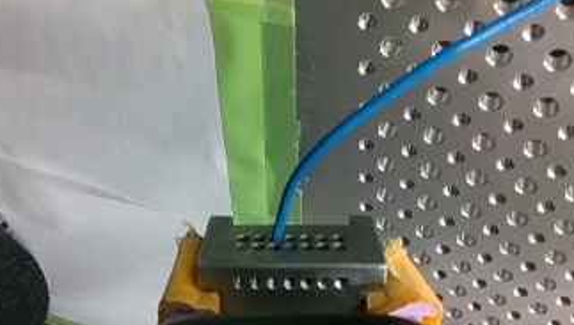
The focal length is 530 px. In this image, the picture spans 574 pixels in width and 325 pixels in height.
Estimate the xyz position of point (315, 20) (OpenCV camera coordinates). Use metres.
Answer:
(0.012, -0.058, 0.223)

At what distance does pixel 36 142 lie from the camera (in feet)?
1.25

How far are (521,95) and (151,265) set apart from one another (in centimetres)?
29.6

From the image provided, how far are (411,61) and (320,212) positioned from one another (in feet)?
0.35

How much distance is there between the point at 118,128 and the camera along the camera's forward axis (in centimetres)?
32.6

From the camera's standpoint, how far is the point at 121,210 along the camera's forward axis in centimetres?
38.1

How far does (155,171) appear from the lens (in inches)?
13.15

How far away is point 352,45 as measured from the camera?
0.736 feet

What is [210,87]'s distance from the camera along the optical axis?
26.9 cm

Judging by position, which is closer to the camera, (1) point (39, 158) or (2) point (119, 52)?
(2) point (119, 52)

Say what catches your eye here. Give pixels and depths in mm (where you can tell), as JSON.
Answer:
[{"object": "table", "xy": [525, 249], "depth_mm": 258}, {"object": "blue cable", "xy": [398, 89]}]

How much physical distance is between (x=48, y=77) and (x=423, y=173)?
0.750ft

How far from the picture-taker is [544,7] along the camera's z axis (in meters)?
0.19

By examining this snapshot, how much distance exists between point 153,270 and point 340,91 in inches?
9.56

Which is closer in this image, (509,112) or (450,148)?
(509,112)

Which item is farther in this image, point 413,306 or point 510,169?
point 510,169

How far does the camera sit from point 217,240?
0.420 ft

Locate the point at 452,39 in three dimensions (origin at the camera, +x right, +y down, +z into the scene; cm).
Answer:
(6.3, -4.7, 20.8)
